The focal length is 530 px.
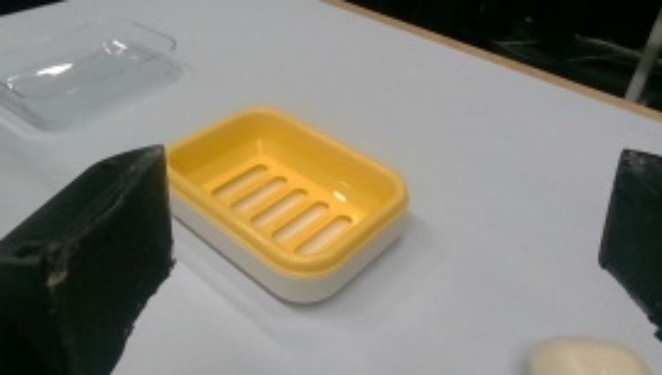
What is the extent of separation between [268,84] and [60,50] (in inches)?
7.78

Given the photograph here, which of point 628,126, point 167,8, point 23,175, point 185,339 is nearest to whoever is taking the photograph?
point 185,339

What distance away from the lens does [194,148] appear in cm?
32.1

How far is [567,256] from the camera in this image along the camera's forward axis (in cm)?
31.2

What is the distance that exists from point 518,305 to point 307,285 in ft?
0.37

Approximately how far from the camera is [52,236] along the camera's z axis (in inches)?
2.52

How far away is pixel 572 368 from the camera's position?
0.22 meters

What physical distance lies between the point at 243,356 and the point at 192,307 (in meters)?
0.04

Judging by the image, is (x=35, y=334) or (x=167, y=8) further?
(x=167, y=8)

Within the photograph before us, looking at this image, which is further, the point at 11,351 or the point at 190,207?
the point at 190,207

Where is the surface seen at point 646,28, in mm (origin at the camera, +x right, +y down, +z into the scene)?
(1098, -556, 1809)

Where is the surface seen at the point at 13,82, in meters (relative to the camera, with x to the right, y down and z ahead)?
(-0.262, -0.087, 0.433)

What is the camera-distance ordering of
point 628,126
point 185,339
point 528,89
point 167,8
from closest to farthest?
point 185,339 < point 628,126 < point 528,89 < point 167,8

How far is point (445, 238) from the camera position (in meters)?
0.32

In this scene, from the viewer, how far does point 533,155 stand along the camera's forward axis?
389 mm

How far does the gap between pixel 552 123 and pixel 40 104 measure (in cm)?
40.5

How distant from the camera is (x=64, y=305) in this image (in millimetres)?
63

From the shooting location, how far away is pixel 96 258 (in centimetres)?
6.9

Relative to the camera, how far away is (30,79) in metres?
0.44

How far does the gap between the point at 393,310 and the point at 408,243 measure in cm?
5.0

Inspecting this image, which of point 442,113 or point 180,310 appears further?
point 442,113

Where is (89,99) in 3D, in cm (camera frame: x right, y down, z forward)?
(-19.1, -7.0, 41.8)

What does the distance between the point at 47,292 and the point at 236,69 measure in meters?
0.43
